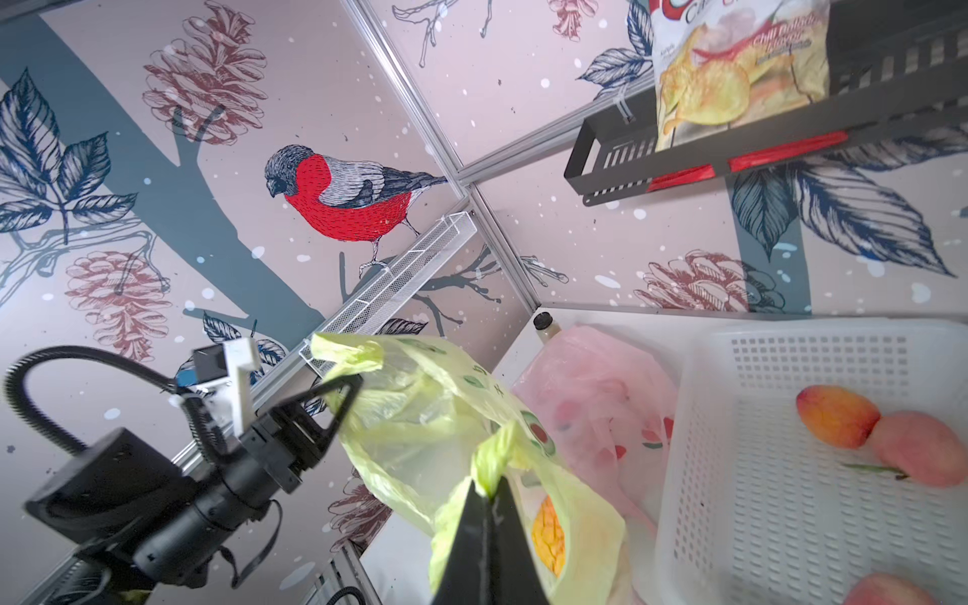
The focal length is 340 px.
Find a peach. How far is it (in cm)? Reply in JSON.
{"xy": [838, 414], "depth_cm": 38.6}
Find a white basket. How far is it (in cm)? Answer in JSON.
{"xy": [778, 526], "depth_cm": 39.1}
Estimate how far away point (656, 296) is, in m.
0.772
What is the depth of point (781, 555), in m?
0.373
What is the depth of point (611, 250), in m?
0.772
